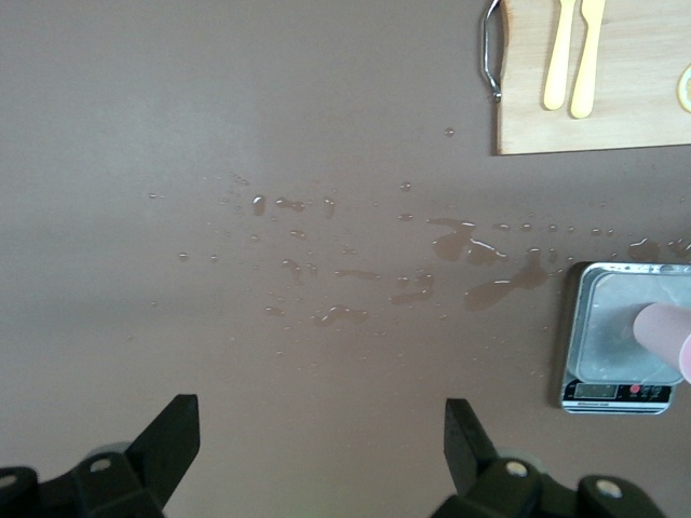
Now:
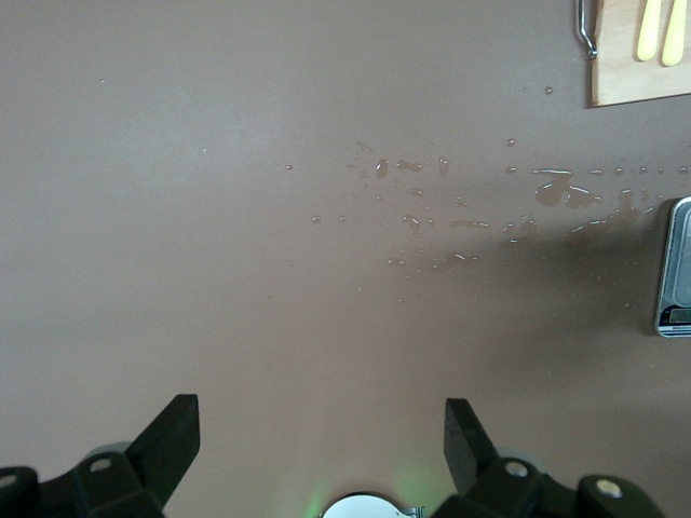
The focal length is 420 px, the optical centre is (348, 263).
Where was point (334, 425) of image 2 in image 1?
[203, 487]
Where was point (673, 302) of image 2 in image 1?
[576, 377]
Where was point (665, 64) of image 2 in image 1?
[574, 115]
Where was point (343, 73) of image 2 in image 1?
[216, 94]
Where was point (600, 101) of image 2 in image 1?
[504, 150]
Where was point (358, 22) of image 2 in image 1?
[234, 37]
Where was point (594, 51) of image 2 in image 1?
[498, 93]
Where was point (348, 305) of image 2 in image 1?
[219, 355]
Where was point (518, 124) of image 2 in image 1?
[415, 167]
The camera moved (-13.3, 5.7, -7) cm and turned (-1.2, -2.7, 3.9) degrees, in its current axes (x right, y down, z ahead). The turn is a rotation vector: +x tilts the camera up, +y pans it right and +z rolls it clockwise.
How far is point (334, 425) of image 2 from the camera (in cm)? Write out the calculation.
In image 1: (203, 487)
Lens distortion: small
Without the rotation = (203, 487) rotated by (1.2, 2.7, -3.9) degrees = (241, 481)
Parallax in x = 241 - 334 = -93 px
Pixels from centre = 241 - 348 = -107 px
Depth = (focal length × move right - pixels from centre × move ahead) / parallax = (420 × (-13.3) - (-107) × (-7)) / (-93) = (-5586 - 749) / (-93) = -6335 / (-93) = 68.1 cm
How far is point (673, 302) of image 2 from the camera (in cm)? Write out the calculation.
In image 1: (576, 377)
Lens distortion: small
Without the rotation = (576, 377) rotated by (1.2, 2.7, -3.9) degrees = (608, 354)
Parallax in x = 608 - 673 = -65 px
Pixels from centre = 608 - 348 = 260 px
Depth = (focal length × move right - pixels from centre × move ahead) / parallax = (420 × (-13.3) - 260 × (-7)) / (-65) = (-5586 - (-1820)) / (-65) = -3766 / (-65) = 57.9 cm
